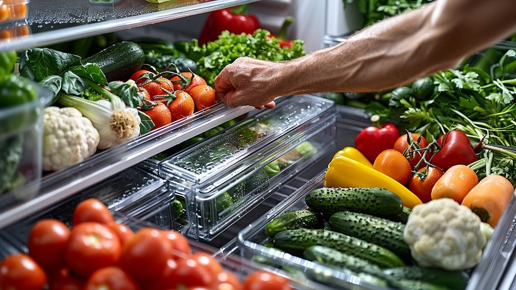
Q: What is the true length of the red bell pepper near (228, 23), not its size in pixels, in cm? Tell me briefly.
A: It's 9.3 centimeters long.
Q: The cucumber near (336, 243) length, in cm? Tell me briefly.
A: It comes to about 14.1 centimeters.
Q: To pick up the cauliflower floret near (444, 235), how wide is it across, in cm? Tell me briefly.
A: It measures about 8.1 centimeters.
